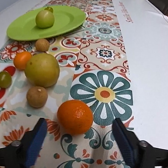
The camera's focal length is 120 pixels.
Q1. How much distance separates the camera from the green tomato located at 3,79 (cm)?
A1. Around 15.6 cm

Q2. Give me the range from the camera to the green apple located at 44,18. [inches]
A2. Around 9.7 in

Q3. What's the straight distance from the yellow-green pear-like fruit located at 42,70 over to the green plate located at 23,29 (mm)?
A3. Around 219 mm

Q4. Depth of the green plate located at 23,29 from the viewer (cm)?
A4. Around 27.3 cm

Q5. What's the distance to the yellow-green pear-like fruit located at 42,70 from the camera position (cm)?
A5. Around 14.0 cm

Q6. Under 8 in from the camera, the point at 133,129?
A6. Yes

